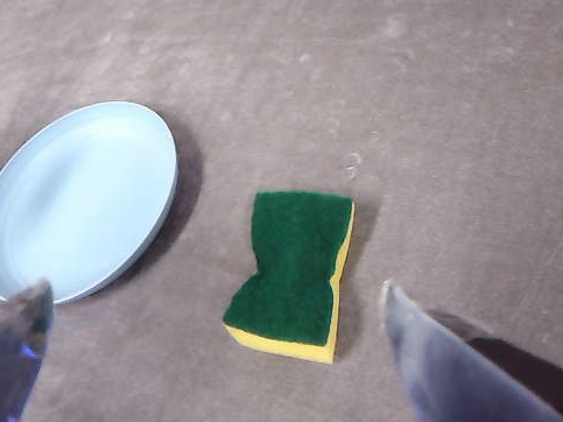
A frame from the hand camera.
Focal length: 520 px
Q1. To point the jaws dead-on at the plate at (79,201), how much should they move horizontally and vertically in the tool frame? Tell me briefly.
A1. Move 0.126 m left and 0.105 m down.

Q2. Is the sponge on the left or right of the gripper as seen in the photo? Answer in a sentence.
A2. Horizontally, the sponge is offset from the gripper to the right.

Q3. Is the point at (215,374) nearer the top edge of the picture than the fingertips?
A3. No.

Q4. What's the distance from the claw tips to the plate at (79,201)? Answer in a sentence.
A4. Right now, the plate is 0.363 m from the gripper tips.

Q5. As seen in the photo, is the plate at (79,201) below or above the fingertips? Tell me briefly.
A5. The plate at (79,201) appears above the fingertips in the photo.

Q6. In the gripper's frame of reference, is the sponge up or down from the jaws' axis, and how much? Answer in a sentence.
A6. For the arm to point straight at the sponge, its up/down shift in the gripper's own frame is 0.105 m down.

